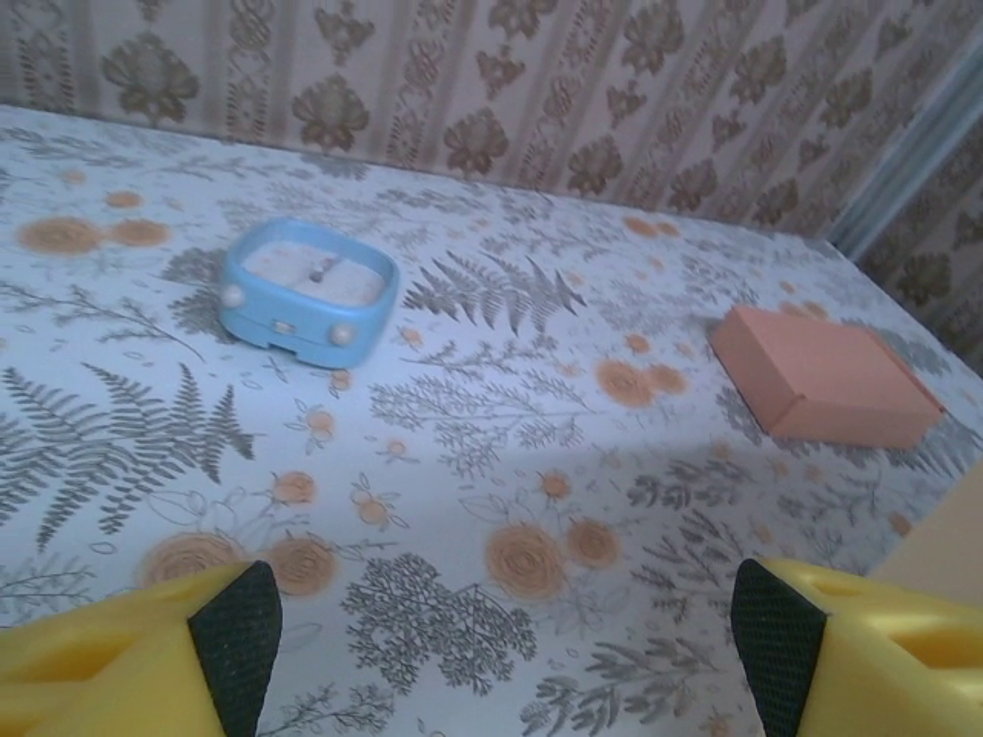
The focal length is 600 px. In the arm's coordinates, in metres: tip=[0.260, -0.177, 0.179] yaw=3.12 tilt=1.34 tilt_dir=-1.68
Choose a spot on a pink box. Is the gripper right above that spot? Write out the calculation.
Pink box: at (817, 380)
Spot straight below the gripper: below the picture
Error right in the picture ≈ 0.285 m
Error up in the picture ≈ 0.277 m
Picture right, in the arm's axes = (cos(yaw), sin(yaw)) = (cos(3.12), sin(3.12)) = (-1.000, 0.022)
Picture up, in the arm's axes = (-sin(yaw), cos(yaw)) = (-0.022, -1.000)
Move = error right · picture right + error up · picture up = 0.285 · (-1.000, 0.022) + 0.277 · (-0.022, -1.000) = (-0.291, -0.271) m
Goal = tip + move = (0.260, -0.177) + (-0.291, -0.271) = (-0.031, -0.448) m
Length of the move = √((-0.291)² + (-0.271)²) = 0.398 m
Lined up (within 0.02 m)? 0.398 ≥ 0.02, so no
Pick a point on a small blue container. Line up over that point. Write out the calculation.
Small blue container: at (332, 337)
Spot straight below the gripper: below the picture
Error right in the picture ≈ -0.049 m
Error up in the picture ≈ 0.200 m
Picture right, in the arm's axes = (cos(yaw), sin(yaw)) = (cos(3.12), sin(3.12)) = (-1.000, 0.022)
Picture up, in the arm's axes = (-sin(yaw), cos(yaw)) = (-0.022, -1.000)
Move = error right · picture right + error up · picture up = -0.049 · (-1.000, 0.022) + 0.200 · (-0.022, -1.000) = (0.045, -0.201) m
Goal = tip + move = (0.260, -0.177) + (0.045, -0.201) = (0.305, -0.378) m
Length of the move = √(0.045² + (-0.201)²) = 0.206 m
Lined up to begin with (within 0.02 m)? 0.206 ≥ 0.02, so no
